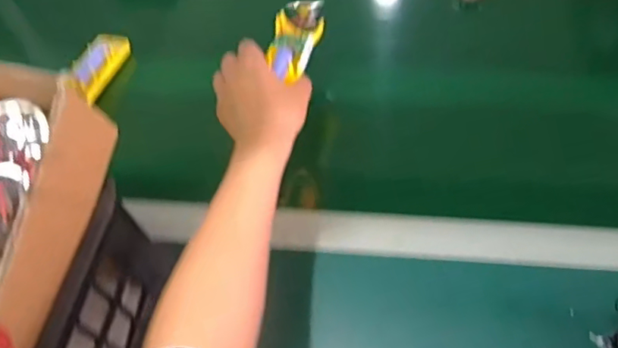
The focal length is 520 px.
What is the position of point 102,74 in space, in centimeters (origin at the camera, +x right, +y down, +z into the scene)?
(-25.3, -12.2, 70.3)

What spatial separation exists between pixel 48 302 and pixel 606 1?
103.1cm

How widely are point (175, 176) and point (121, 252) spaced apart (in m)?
0.613

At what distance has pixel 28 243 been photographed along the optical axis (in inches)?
13.78

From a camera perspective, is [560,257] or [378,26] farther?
[378,26]

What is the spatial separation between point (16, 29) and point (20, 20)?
0.061 feet

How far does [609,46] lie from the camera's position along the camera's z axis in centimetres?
101.0

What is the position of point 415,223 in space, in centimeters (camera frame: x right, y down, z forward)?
(11.5, 5.3, 54.1)

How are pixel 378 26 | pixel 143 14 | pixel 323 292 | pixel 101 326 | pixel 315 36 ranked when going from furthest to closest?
pixel 143 14, pixel 378 26, pixel 315 36, pixel 323 292, pixel 101 326

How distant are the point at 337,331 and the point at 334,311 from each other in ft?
0.064

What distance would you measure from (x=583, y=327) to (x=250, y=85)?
0.378m

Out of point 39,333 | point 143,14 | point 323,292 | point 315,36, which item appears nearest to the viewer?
point 39,333

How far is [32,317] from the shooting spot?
1.180 feet

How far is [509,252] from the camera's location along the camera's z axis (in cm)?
48.6

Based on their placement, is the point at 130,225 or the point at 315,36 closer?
the point at 130,225

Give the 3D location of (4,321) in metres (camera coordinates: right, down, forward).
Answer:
(-0.180, 0.090, 0.333)

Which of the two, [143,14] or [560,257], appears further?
[143,14]

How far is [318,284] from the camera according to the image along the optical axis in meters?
0.504

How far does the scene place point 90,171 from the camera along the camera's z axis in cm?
41.7

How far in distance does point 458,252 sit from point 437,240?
26mm

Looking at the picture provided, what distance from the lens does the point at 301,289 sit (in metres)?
0.505

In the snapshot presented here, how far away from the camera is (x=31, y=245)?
0.353m

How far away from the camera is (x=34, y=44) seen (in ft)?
3.320
